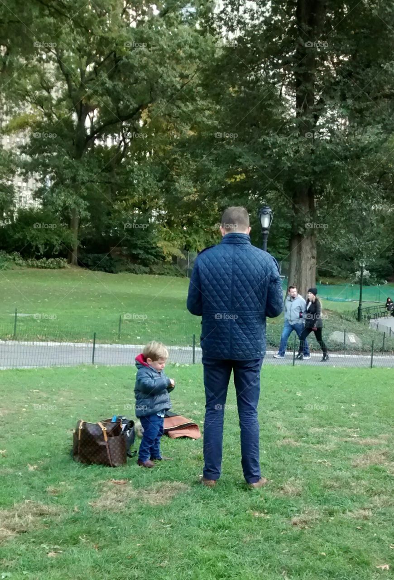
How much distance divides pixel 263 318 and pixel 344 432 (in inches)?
105

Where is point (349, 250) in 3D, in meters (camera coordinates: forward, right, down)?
(28.72, 7.92, -2.06)

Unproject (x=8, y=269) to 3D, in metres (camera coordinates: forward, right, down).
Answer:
(37.25, -12.71, -1.36)

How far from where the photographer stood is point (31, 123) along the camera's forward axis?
43.1m

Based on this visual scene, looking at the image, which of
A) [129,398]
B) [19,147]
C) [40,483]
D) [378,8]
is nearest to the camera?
[40,483]

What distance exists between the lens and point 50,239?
133 ft

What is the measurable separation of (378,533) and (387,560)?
343mm

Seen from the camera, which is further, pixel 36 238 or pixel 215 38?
pixel 36 238

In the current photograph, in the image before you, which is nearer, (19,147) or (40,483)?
(40,483)

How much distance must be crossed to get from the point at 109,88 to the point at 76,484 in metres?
33.6

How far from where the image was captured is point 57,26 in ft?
59.3

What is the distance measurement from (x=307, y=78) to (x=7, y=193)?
24399 millimetres

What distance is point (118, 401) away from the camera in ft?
26.4

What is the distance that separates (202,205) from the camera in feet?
78.0

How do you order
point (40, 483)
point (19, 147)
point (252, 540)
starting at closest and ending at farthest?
point (252, 540) → point (40, 483) → point (19, 147)

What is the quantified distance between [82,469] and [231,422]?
7.74 ft

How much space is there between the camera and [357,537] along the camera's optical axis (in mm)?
3531

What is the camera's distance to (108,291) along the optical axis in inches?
1190

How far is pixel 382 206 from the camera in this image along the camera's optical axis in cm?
2400

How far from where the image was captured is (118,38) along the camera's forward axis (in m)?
21.4

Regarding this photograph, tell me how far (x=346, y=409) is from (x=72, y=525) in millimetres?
5084

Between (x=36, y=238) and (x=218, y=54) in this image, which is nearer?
(x=218, y=54)

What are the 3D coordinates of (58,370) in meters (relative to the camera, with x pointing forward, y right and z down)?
(11.25, -2.82, 1.64)
